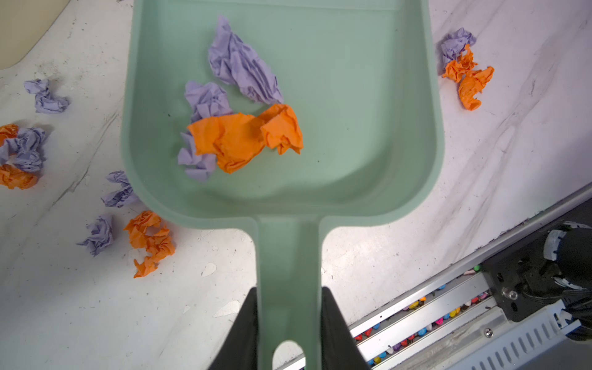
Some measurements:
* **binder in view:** False.
* **the aluminium rail at (432, 307) z distance from camera:** 24.7 centimeters.
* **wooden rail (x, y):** Wooden rail not found.
* **the green dustpan at (352, 112) or pixel (51, 43) in front:** The green dustpan at (352, 112).
